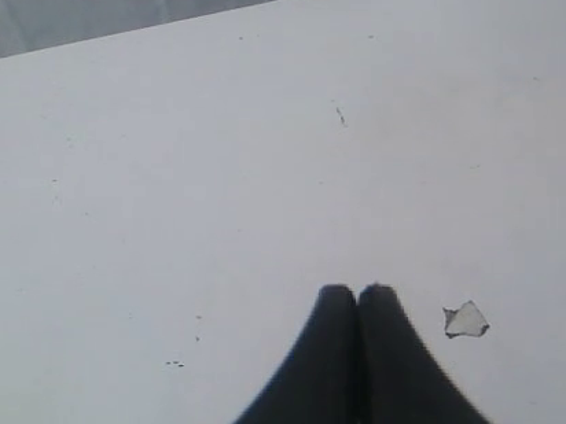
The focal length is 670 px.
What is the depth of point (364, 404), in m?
0.092
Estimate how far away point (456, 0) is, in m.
0.635
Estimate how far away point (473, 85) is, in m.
0.505
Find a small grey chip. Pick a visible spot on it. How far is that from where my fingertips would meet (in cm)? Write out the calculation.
Where the fingertips would meet: at (357, 334), depth ≈ 12.0 cm
Small grey chip: at (463, 321), depth ≈ 32.5 cm
Forward = object depth - fingertip depth = 32.5 - 12.0 = 20.5 cm
Right of the fingertips ≈ 5.4 cm
Down from the fingertips ≈ 4.8 cm
Straight-line distance = sqrt(forward^2 + right^2 + down^2) = sqrt(20.5^2 + 5.4^2 + 4.8^2) = 21.7 cm
